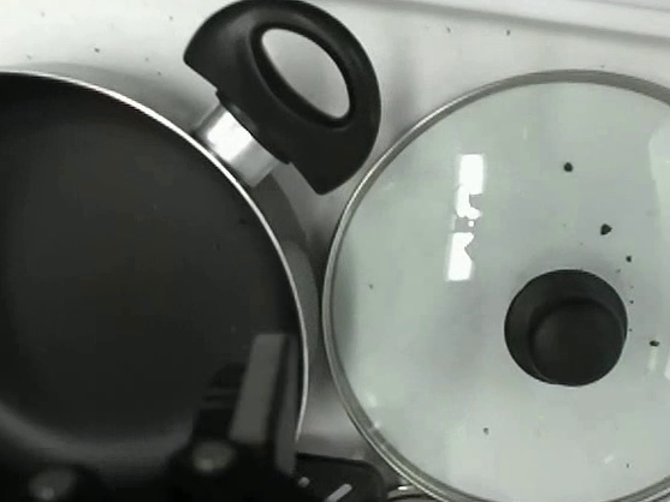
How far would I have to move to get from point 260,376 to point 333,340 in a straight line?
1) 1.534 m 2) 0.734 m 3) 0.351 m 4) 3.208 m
3
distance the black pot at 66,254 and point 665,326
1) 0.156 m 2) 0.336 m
2
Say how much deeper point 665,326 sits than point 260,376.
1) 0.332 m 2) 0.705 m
1
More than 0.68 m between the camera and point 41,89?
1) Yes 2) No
2
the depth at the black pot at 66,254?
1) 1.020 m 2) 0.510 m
2
